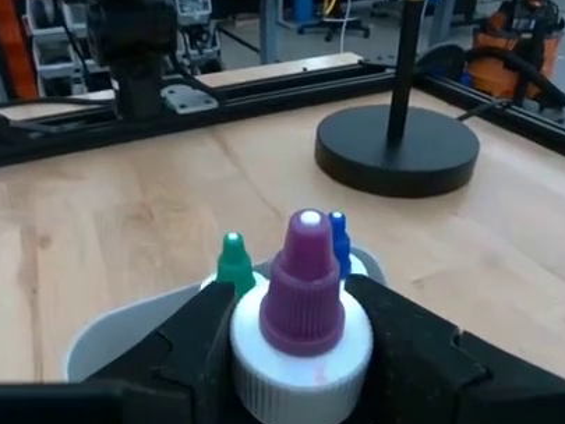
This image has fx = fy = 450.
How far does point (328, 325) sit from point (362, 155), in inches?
About 13.5 in apart.
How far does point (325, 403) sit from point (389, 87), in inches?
About 22.9 in apart.
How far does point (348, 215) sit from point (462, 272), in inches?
About 3.9 in apart.
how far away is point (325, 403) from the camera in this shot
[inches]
It's roughly 3.2 in from the lens.
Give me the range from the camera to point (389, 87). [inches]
Depth: 24.1 in.
